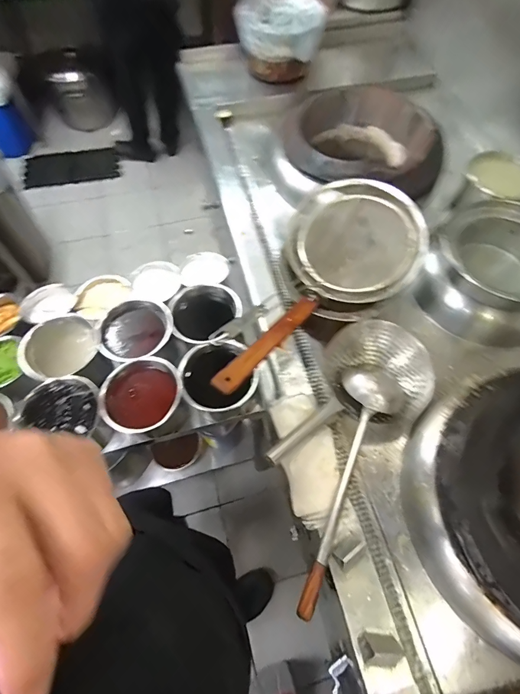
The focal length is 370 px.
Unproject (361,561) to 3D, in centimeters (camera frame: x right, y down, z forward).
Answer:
(18.5, 38.9, 67.3)

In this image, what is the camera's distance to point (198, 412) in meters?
0.807

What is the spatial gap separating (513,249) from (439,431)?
23.62 inches

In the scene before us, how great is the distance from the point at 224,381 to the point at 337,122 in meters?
1.114

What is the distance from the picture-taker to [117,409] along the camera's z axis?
2.516ft

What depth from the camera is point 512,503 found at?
0.651 meters

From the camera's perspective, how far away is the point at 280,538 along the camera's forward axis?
1.444 meters

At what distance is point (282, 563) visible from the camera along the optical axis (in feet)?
4.580

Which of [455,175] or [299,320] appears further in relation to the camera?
[455,175]

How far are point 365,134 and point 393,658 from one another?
1451 mm

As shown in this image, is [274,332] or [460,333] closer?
[274,332]

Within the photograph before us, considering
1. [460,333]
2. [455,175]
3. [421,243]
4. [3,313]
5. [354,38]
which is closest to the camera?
[421,243]

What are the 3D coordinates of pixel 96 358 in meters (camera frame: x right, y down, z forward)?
(-0.350, 0.025, 0.794)

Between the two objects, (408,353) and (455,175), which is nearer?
(408,353)

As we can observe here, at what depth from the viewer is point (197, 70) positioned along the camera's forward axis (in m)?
1.436

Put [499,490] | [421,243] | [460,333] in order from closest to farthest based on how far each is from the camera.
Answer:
[499,490]
[421,243]
[460,333]

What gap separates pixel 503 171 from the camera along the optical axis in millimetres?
1125

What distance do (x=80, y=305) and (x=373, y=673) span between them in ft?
3.027

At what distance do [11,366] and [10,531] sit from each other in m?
0.814

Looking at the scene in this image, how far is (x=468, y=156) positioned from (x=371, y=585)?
1460 mm

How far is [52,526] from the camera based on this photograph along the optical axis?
13.5cm

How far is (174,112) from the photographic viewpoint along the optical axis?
241.5cm

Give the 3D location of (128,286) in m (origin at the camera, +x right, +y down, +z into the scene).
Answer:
(-0.323, -0.147, 0.911)
